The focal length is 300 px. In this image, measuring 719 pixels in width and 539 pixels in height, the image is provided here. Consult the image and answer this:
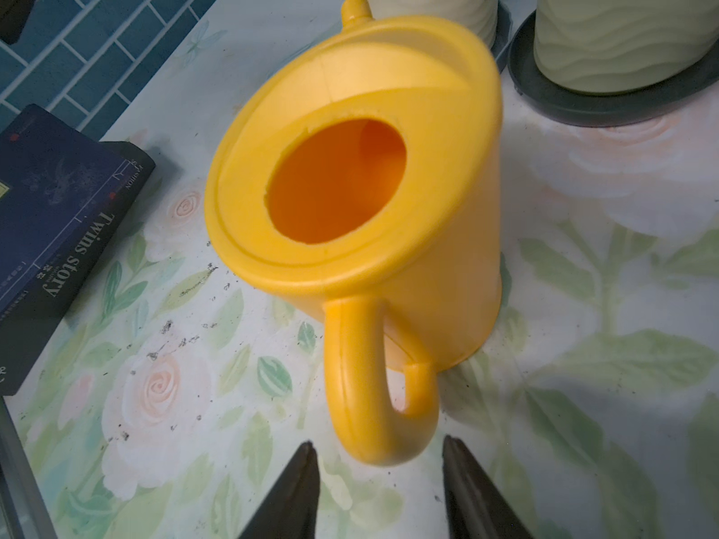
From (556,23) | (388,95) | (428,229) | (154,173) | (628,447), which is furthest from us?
(154,173)

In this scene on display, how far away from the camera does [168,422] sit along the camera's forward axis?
223mm

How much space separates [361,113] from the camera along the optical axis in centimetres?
9.5

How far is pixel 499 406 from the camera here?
5.81 inches

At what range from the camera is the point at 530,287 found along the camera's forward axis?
0.17 meters

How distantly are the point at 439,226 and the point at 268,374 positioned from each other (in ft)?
0.58

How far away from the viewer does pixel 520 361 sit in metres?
0.15

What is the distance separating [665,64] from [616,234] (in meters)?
0.10

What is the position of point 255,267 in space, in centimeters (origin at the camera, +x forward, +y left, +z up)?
(8.4, 2.8, 0.0)

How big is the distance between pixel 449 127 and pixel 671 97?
0.640 ft

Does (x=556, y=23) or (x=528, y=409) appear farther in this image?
(x=556, y=23)

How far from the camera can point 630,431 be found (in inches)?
4.91

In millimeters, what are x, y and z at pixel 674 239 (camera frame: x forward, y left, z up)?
(149, -162, 14)

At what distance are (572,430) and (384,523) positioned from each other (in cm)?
9.9

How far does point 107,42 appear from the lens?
55.1cm

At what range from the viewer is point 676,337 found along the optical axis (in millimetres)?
132

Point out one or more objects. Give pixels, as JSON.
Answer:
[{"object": "yellow watering can", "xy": [357, 187]}]

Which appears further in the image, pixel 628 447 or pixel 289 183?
pixel 628 447
